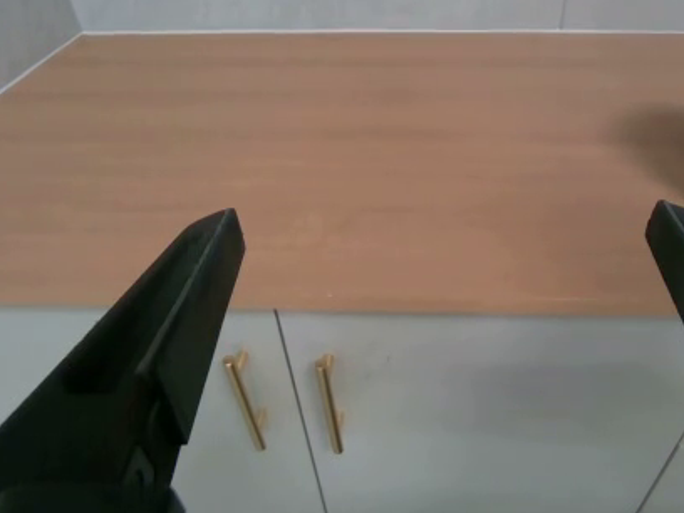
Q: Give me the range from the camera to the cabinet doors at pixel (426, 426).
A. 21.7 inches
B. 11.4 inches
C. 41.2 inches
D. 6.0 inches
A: A. 21.7 inches
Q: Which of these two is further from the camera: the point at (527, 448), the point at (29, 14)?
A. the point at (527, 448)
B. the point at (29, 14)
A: B. the point at (29, 14)
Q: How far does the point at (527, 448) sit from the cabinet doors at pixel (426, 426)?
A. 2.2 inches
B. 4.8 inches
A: B. 4.8 inches
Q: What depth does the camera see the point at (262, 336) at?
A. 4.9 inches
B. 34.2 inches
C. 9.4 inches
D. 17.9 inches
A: D. 17.9 inches
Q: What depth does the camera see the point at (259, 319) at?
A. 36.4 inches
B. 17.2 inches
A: B. 17.2 inches
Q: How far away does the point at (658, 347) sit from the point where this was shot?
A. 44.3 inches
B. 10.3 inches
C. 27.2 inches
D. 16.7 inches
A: D. 16.7 inches
